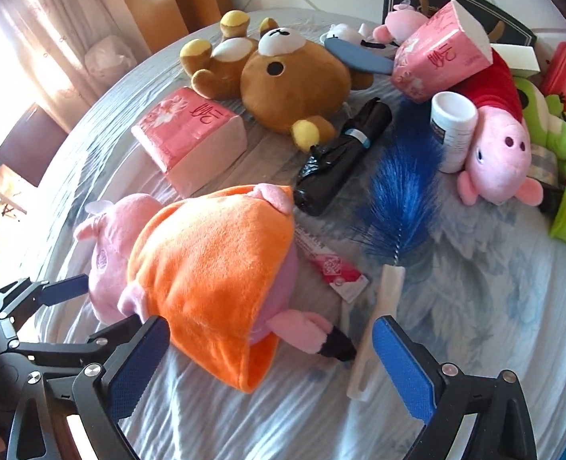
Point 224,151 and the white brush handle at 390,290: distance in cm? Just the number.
17.9

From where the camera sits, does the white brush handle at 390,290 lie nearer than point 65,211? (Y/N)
Y.

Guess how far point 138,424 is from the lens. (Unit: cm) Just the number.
13.0

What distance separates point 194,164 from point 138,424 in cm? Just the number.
23.2

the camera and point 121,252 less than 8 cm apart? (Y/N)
N.

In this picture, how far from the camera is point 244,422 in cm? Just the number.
13.2

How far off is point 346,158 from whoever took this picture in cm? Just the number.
19.1

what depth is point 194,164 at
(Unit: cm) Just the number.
19.6

